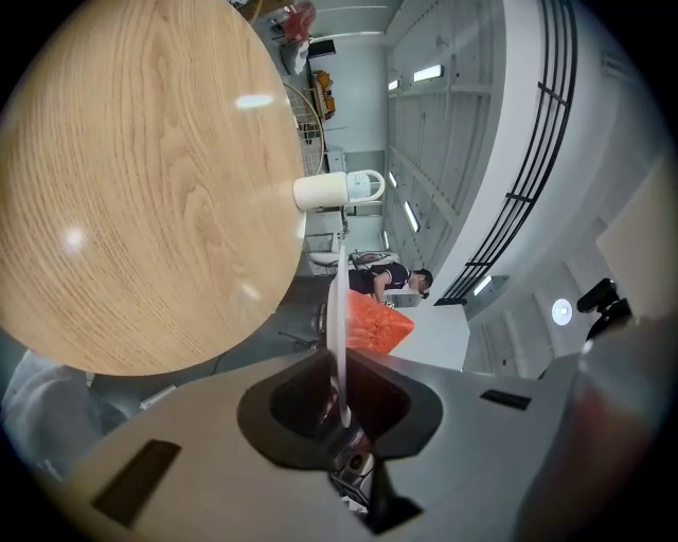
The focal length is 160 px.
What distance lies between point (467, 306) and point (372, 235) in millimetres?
3466

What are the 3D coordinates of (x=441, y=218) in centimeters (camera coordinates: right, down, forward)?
(194.0, -96.4, 257.5)

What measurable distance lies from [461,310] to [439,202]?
2.518m

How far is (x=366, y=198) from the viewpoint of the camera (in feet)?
1.131

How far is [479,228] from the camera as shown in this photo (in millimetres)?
1701

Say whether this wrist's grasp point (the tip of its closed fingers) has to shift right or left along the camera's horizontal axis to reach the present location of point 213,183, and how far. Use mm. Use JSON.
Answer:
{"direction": "left", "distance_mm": 144}

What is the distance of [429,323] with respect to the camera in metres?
3.033

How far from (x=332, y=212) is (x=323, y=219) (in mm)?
323

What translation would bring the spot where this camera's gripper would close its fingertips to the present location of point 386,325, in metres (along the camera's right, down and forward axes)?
(0.034, -0.007, 0.018)

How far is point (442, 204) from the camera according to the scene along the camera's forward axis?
94.11 inches

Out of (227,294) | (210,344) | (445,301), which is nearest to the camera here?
(210,344)

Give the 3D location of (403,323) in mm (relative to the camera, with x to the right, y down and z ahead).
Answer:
(58, 46, 129)

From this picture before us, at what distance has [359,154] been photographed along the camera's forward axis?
4.749 metres

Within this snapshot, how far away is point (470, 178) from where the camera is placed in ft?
5.424

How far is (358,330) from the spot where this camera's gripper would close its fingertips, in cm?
1.9

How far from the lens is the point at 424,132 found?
2.587 meters

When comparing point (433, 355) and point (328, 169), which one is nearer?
point (433, 355)

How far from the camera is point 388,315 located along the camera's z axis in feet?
0.428

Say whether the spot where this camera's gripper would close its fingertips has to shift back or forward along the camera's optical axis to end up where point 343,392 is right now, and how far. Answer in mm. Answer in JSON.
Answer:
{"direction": "back", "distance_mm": 21}

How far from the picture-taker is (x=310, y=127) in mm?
3139

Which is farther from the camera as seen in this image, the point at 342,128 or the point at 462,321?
the point at 342,128

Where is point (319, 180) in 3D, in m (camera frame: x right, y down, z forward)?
(-0.039, -0.207, 0.337)

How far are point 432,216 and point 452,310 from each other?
2.173 metres

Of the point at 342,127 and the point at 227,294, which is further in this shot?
the point at 342,127

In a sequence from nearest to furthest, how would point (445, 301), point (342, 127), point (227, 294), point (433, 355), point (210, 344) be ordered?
point (210, 344) → point (227, 294) → point (433, 355) → point (445, 301) → point (342, 127)

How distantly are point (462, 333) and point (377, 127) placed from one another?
6392 mm

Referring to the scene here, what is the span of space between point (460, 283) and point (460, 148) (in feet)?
8.400
